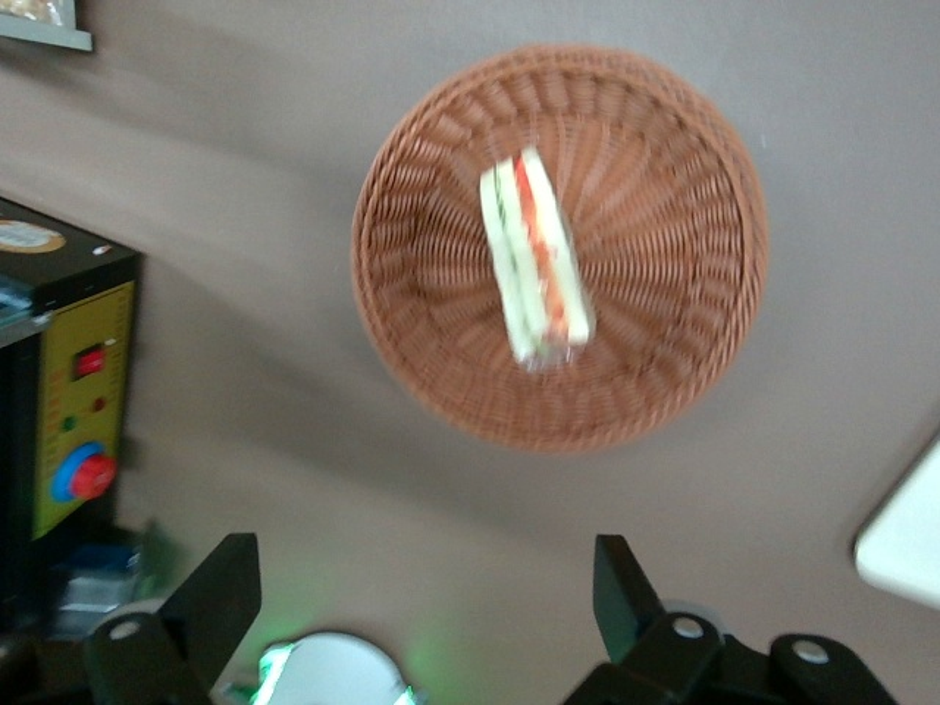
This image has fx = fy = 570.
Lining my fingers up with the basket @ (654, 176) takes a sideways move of 5.7 inches right.
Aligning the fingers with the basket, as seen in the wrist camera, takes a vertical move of 5.6 inches up.
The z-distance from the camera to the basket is 16.4 inches.
